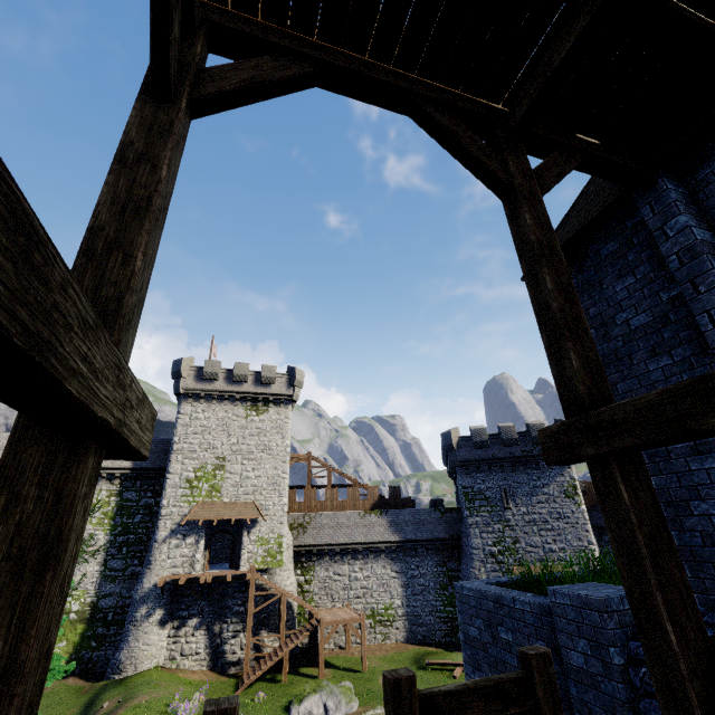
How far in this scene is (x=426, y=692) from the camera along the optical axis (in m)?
2.02

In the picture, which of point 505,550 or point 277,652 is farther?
point 505,550

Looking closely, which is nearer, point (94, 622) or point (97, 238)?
point (97, 238)

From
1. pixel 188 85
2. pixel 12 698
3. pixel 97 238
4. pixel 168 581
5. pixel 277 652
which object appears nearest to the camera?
pixel 12 698

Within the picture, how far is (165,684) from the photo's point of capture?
70.0 ft

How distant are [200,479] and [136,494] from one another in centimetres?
594

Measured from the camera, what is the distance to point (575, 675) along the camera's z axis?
5.13 meters

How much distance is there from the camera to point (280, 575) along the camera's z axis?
92.9 feet

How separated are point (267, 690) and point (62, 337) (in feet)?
97.9

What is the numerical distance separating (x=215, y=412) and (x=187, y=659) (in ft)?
57.2

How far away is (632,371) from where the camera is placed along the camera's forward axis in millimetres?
5859

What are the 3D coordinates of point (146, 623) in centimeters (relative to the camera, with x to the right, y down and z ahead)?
(-1433, 1813, 2433)

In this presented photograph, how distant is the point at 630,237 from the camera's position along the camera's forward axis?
6.11 m

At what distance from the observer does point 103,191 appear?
2.43m

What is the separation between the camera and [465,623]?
7.96 metres

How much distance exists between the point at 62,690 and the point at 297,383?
1010 inches

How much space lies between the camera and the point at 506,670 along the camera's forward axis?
6.70 metres

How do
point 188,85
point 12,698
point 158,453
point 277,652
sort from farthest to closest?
point 158,453 > point 277,652 > point 188,85 > point 12,698

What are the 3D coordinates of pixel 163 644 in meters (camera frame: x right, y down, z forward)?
(-13.30, 19.66, 24.53)

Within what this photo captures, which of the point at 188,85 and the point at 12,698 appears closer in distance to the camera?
the point at 12,698

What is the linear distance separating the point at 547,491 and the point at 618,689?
3015 centimetres

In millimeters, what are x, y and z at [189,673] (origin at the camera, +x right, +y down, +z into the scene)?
(-10861, 20387, 23094)

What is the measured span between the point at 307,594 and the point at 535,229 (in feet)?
113
